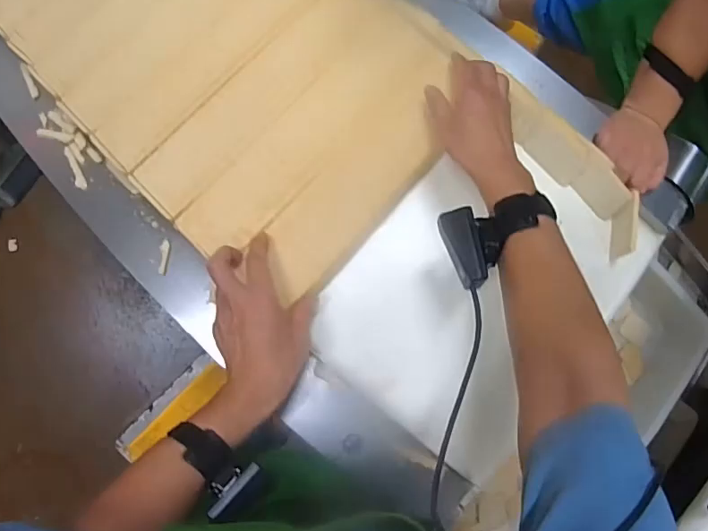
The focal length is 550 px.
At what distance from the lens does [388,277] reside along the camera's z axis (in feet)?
2.039

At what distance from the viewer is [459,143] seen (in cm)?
54.0

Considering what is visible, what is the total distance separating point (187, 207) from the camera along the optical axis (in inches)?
22.35

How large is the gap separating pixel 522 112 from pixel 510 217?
219mm

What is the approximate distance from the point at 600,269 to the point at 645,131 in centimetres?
18.1

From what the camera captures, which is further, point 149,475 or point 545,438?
point 149,475

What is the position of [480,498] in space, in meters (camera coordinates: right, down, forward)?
(0.144, 0.274, 0.591)

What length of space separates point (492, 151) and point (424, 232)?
0.147m

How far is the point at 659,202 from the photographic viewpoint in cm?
63.6

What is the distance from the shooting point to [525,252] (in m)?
0.429

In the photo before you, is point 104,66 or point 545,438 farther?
point 104,66

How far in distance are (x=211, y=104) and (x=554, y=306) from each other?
0.425 m

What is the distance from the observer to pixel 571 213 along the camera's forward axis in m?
0.650

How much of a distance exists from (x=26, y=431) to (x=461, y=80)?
5.346ft

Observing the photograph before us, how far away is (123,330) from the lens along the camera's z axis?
1.510 m

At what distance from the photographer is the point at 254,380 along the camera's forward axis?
0.484 m

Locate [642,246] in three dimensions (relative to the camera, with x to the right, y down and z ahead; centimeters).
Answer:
(36.5, -1.8, 63.0)

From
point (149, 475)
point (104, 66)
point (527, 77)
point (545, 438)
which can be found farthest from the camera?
point (527, 77)

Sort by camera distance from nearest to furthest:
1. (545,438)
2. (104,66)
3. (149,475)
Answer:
(545,438) < (149,475) < (104,66)

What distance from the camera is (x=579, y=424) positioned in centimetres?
33.1

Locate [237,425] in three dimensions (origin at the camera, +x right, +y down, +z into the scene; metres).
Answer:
(-0.102, 0.140, 0.460)

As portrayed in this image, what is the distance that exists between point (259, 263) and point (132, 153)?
20.9 centimetres
